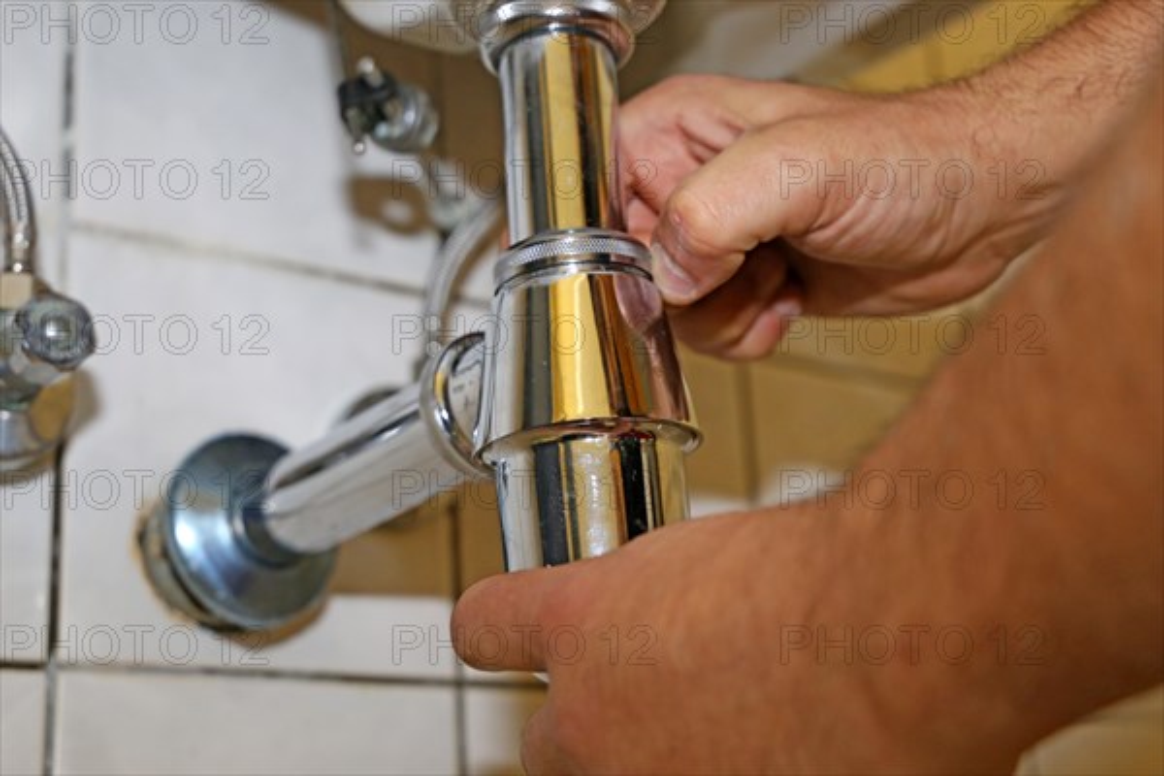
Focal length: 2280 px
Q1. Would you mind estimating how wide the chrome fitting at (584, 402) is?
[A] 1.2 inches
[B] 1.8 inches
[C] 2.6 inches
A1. [C] 2.6 inches

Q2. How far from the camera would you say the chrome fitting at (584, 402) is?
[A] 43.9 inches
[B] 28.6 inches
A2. [B] 28.6 inches

